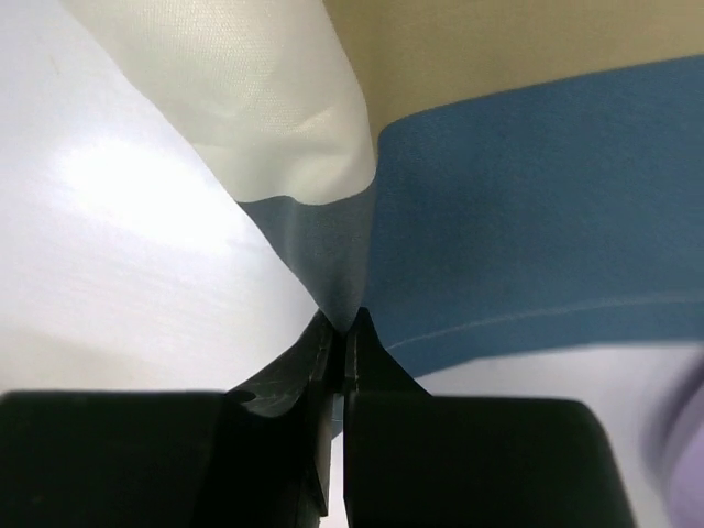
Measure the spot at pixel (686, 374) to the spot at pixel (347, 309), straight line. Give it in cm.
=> about 17.4 centimeters
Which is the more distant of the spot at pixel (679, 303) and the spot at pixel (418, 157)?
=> the spot at pixel (679, 303)
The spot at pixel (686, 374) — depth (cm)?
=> about 19.9 centimeters
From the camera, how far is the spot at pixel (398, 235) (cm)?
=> about 16.2 centimeters
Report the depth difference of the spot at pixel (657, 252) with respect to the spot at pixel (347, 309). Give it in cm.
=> about 3.4 centimeters
